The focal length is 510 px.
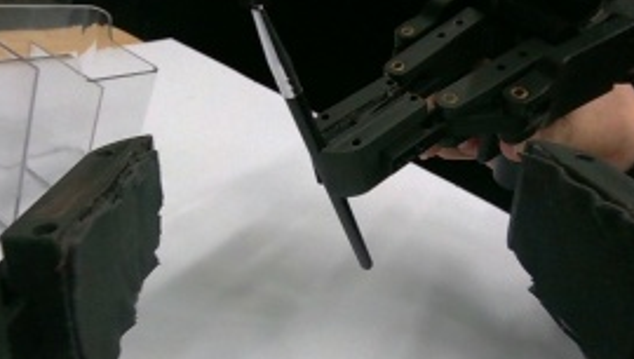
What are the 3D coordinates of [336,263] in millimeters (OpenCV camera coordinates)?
(13, 57, 349)

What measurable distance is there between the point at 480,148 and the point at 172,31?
4.293 ft

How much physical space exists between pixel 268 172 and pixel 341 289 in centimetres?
13.2

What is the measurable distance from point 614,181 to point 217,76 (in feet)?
1.71

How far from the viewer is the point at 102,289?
0.242 feet

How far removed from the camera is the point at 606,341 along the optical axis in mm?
75

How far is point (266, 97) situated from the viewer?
0.56 m

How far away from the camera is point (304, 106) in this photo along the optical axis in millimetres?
153

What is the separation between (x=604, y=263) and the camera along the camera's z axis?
75mm

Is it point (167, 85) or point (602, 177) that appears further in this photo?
point (167, 85)

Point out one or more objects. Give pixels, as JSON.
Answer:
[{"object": "wand", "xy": [297, 95]}]

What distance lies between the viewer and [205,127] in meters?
0.45

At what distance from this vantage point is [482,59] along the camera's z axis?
0.685 ft

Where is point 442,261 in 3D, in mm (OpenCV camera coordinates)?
(97, 63, 406)

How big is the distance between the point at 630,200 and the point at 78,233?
0.08 m

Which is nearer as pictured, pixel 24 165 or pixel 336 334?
pixel 24 165

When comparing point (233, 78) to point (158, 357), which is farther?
point (233, 78)

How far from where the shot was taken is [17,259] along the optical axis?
6.3cm
